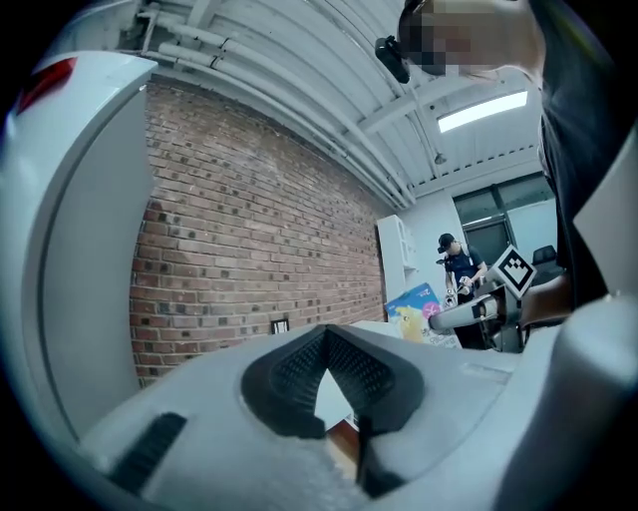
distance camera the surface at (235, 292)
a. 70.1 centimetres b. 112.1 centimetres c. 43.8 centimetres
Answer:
a
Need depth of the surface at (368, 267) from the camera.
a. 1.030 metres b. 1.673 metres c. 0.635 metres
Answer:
b
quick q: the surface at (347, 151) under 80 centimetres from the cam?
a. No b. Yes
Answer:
a
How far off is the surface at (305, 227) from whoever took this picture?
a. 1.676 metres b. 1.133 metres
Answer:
b
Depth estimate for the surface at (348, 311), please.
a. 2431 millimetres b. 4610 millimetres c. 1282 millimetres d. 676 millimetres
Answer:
c
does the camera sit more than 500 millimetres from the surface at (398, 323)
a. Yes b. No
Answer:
b
